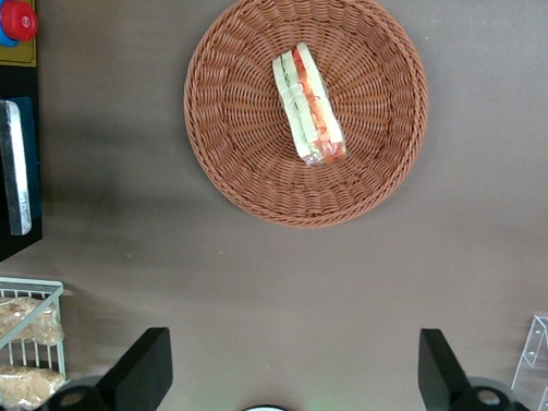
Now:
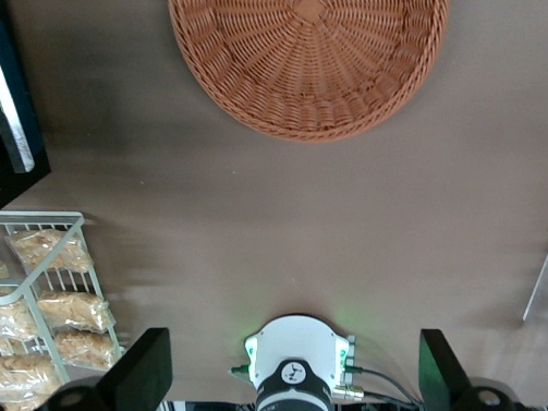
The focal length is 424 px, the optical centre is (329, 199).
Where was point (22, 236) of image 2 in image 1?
out of view
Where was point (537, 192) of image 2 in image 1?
[509, 289]
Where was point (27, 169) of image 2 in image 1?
[23, 232]
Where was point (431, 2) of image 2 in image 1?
[413, 113]
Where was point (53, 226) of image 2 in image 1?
[30, 294]
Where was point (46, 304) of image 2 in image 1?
[1, 380]
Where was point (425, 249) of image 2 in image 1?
[402, 341]
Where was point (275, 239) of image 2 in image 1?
[253, 322]
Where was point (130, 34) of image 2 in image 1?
[143, 119]
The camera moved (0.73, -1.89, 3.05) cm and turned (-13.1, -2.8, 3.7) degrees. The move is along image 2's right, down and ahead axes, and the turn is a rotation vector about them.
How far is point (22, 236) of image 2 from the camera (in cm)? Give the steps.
In image 1: out of view, so can't triangulate
Estimated depth ≈ 60.6 cm
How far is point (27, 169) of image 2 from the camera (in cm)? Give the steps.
In image 1: (23, 232)
Lens distortion: small
Corrected for the turn = (23, 232) rotated by (13.1, 2.8, -3.7) degrees = (52, 154)
Shift in x = 52 - 27 = 25 px
Pixels from centre = 52 - 329 = -277 px
Depth = (focal length * move right - pixels from centre * move ahead) / shift = (424 * 0.73 - (-277) * 3.05) / 25 = (309.52 - (-844.85)) / 25 = 1154.37 / 25 = 46.2 cm
